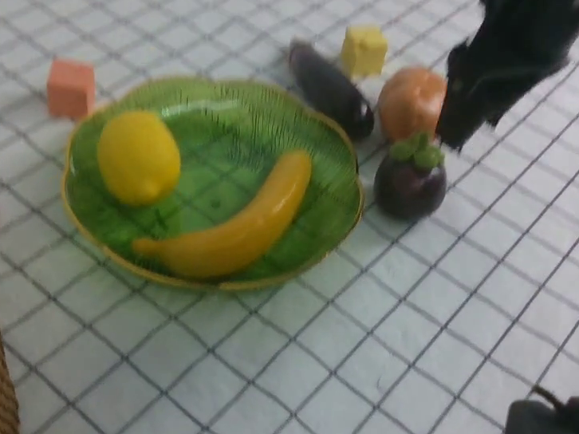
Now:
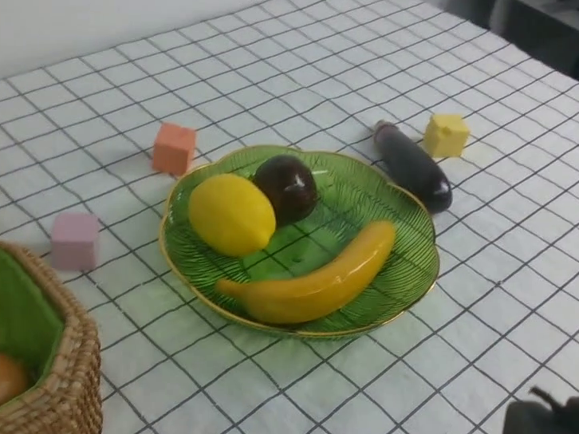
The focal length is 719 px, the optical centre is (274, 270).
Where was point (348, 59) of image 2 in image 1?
out of view
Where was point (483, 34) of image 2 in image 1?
out of view
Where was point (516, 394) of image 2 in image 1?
[449, 326]
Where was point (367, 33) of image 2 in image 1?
out of view
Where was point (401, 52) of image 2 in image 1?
out of view
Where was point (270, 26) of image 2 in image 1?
out of view
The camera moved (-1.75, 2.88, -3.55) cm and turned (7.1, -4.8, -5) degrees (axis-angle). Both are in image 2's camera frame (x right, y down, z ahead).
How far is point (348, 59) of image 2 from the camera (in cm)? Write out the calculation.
In image 1: out of view, so can't triangulate
Depth by eye ≈ 101.5 cm
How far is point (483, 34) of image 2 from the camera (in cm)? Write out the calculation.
In image 1: out of view, so can't triangulate
Depth by eye ≈ 113.0 cm
